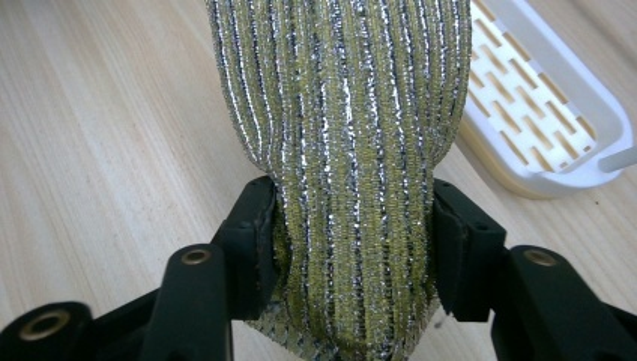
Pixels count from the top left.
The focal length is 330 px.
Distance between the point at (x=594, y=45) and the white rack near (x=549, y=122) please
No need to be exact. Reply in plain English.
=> Around 8 cm, point to point.
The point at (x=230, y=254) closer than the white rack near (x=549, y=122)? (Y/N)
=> Y
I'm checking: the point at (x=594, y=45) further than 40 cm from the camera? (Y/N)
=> N
